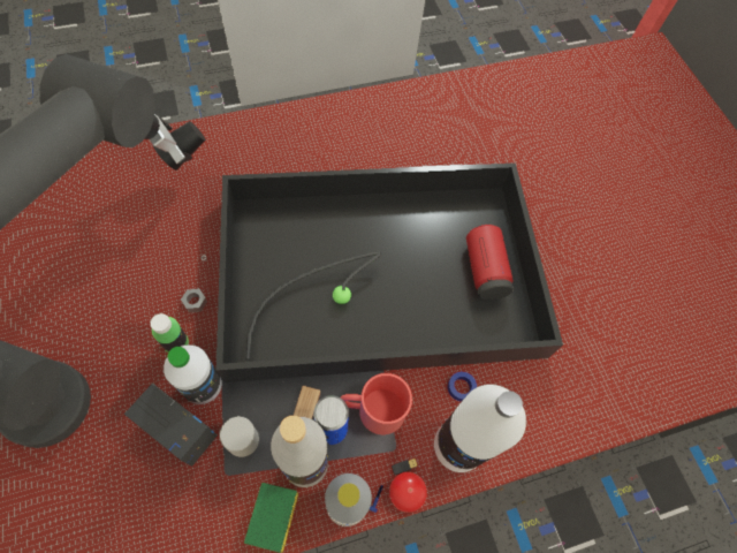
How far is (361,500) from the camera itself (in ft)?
2.49

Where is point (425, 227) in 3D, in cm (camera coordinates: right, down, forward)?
(11.9, -10.2, 113.6)

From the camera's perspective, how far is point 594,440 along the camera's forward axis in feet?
3.15

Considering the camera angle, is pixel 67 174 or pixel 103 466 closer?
pixel 103 466

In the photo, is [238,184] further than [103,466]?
Yes

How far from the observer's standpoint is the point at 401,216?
3.759 ft

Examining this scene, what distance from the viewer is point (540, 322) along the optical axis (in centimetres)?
102.5

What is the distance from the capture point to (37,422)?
2.883ft

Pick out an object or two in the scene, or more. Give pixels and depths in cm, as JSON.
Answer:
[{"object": "bottle", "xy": [480, 429], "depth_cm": 70.7}, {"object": "nut", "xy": [191, 295], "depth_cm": 103.3}, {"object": "cup", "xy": [184, 143], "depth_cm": 105.9}]

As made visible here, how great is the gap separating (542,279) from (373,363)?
1.161ft

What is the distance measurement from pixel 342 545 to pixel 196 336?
101.0 cm

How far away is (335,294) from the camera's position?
1026mm

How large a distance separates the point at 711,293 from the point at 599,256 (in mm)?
230

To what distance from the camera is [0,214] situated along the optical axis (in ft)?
2.15

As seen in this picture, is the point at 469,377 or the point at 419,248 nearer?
the point at 469,377

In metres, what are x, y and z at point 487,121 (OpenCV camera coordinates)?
(0.280, -0.364, 1.280)

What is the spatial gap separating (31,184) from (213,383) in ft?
1.34

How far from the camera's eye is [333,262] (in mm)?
1089
